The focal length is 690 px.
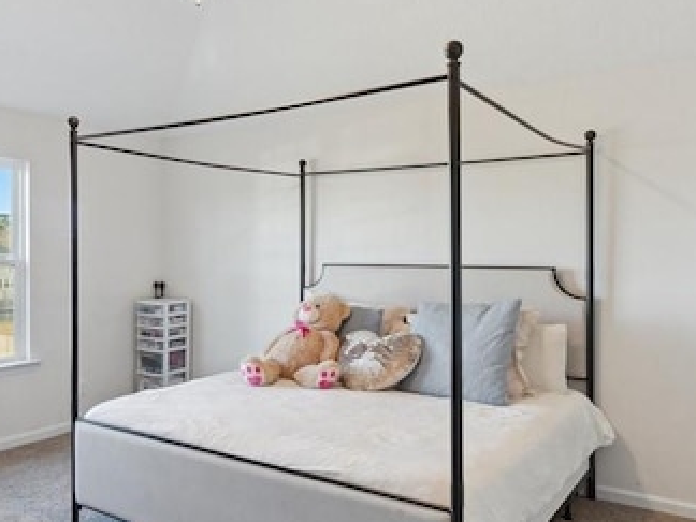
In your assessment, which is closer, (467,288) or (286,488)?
(286,488)

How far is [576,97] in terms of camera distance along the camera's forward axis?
3.91 meters

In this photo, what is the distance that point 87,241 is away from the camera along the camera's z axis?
4608mm

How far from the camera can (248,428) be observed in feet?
8.82

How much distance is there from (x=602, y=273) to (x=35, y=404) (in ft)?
11.4

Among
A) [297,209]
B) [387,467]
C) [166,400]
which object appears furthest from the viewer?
[297,209]

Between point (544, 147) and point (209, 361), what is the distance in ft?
8.75

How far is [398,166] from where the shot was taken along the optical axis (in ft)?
14.1

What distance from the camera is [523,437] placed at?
2.79m

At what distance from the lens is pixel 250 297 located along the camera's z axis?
15.9 ft

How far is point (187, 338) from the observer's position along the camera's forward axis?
5068mm

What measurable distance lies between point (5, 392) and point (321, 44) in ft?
9.48

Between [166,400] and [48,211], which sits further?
[48,211]

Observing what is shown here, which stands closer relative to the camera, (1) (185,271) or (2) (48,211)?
(2) (48,211)

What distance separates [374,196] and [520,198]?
85cm

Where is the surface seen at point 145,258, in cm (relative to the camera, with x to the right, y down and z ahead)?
(-158, -2, 513)

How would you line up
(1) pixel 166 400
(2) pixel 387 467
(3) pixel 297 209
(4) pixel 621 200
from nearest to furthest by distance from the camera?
(2) pixel 387 467, (1) pixel 166 400, (4) pixel 621 200, (3) pixel 297 209

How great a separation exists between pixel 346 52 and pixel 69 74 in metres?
1.65

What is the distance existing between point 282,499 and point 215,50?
9.60 ft

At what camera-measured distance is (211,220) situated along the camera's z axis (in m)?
5.03

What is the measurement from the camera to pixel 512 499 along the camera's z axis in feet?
8.04

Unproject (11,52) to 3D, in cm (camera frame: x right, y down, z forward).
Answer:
(-185, -115, 355)

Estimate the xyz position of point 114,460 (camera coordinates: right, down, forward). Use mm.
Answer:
(-999, 860, 2785)
